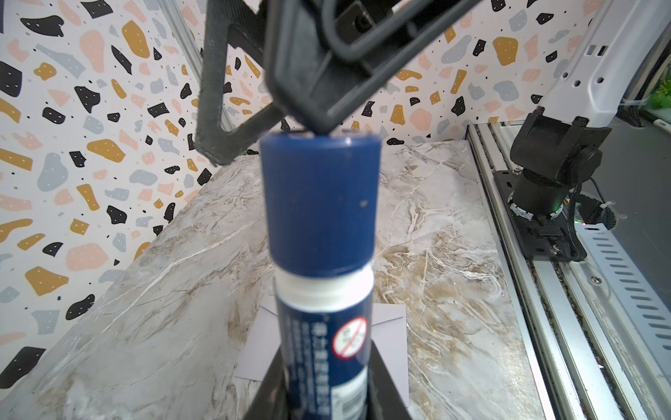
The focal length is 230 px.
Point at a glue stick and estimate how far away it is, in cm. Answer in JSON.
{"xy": [320, 172], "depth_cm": 4.0}
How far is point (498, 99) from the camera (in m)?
0.57
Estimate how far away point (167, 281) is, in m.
0.45
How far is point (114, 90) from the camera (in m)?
0.50
